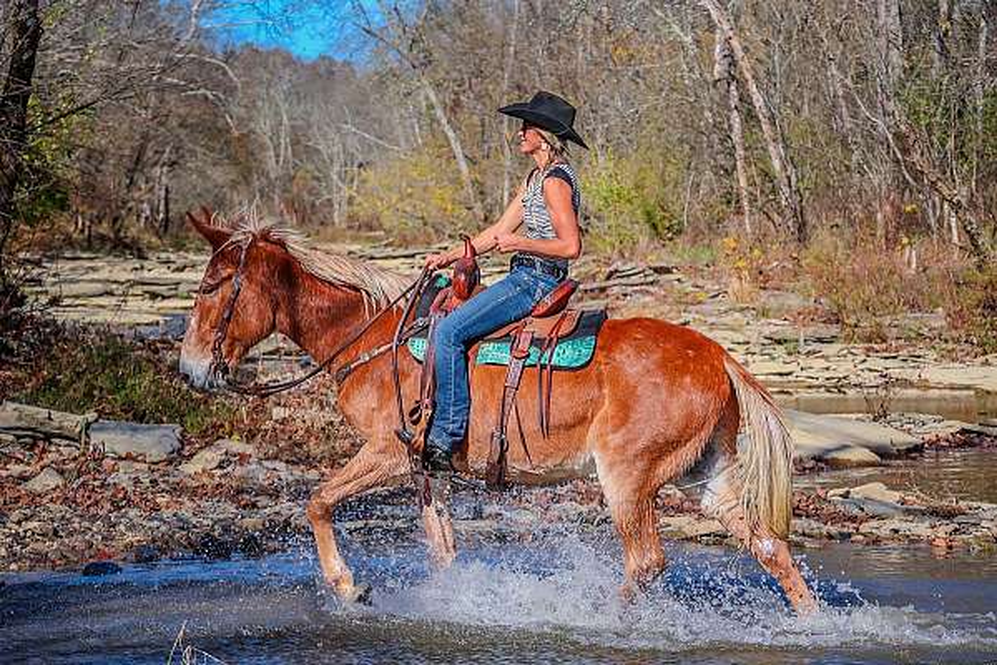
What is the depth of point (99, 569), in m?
9.211
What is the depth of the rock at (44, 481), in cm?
1152.3
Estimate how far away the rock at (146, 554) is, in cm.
980.5
